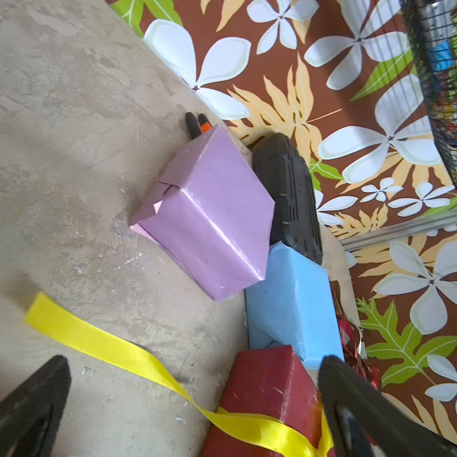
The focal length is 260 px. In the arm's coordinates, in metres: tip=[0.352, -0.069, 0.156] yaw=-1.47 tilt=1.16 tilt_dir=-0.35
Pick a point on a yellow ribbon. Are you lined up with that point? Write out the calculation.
Yellow ribbon: at (262, 430)
Spot straight below the gripper: (57, 373)
Gap right in the picture ≈ 0.152 m
Gap up in the picture ≈ -0.040 m
Picture right, in the arm's axes = (cos(yaw), sin(yaw)) = (cos(-1.47), sin(-1.47)) = (0.101, -0.995)
Picture up, in the arm's axes = (-sin(yaw), cos(yaw)) = (0.995, 0.101)
Move = gap right × picture right + gap up × picture up = 0.152 × (0.101, -0.995) + (-0.040) × (0.995, 0.101) = (-0.024, -0.155) m
Goal = tip + move = (0.352, -0.069) + (-0.024, -0.155) = (0.328, -0.224) m
Length of the move = √((-0.024)² + (-0.155)²) = 0.157 m
Lined up (within 0.02 m)? 0.157 ≥ 0.02, so no
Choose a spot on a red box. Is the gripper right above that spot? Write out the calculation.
Red box: at (269, 386)
Spot straight below the gripper: (57, 373)
Gap right in the picture ≈ 0.189 m
Gap up in the picture ≈ -0.011 m
Picture right, in the arm's axes = (cos(yaw), sin(yaw)) = (cos(-1.47), sin(-1.47)) = (0.101, -0.995)
Picture up, in the arm's axes = (-sin(yaw), cos(yaw)) = (0.995, 0.101)
Move = gap right × picture right + gap up × picture up = 0.189 × (0.101, -0.995) + (-0.011) × (0.995, 0.101) = (0.008, -0.189) m
Goal = tip + move = (0.352, -0.069) + (0.008, -0.189) = (0.360, -0.258) m
Length of the move = √(0.008² + (-0.189)²) = 0.189 m
Lined up (within 0.02 m)? 0.189 ≥ 0.02, so no
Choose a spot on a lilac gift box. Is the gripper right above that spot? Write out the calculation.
Lilac gift box: at (206, 211)
Spot straight below the gripper: (57, 373)
Gap right in the picture ≈ 0.072 m
Gap up in the picture ≈ 0.122 m
Picture right, in the arm's axes = (cos(yaw), sin(yaw)) = (cos(-1.47), sin(-1.47)) = (0.101, -0.995)
Picture up, in the arm's axes = (-sin(yaw), cos(yaw)) = (0.995, 0.101)
Move = gap right × picture right + gap up × picture up = 0.072 × (0.101, -0.995) + 0.122 × (0.995, 0.101) = (0.129, -0.059) m
Goal = tip + move = (0.352, -0.069) + (0.129, -0.059) = (0.481, -0.128) m
Length of the move = √(0.129² + (-0.059)²) = 0.142 m
Lined up (within 0.02 m)? 0.142 ≥ 0.02, so no
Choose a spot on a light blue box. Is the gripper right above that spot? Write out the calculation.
Light blue box: at (290, 307)
Spot straight below the gripper: (57, 373)
Gap right in the picture ≈ 0.234 m
Gap up in the picture ≈ 0.068 m
Picture right, in the arm's axes = (cos(yaw), sin(yaw)) = (cos(-1.47), sin(-1.47)) = (0.101, -0.995)
Picture up, in the arm's axes = (-sin(yaw), cos(yaw)) = (0.995, 0.101)
Move = gap right × picture right + gap up × picture up = 0.234 × (0.101, -0.995) + 0.068 × (0.995, 0.101) = (0.091, -0.226) m
Goal = tip + move = (0.352, -0.069) + (0.091, -0.226) = (0.443, -0.295) m
Length of the move = √(0.091² + (-0.226)²) = 0.244 m
Lined up (within 0.02 m)? 0.244 ≥ 0.02, so no
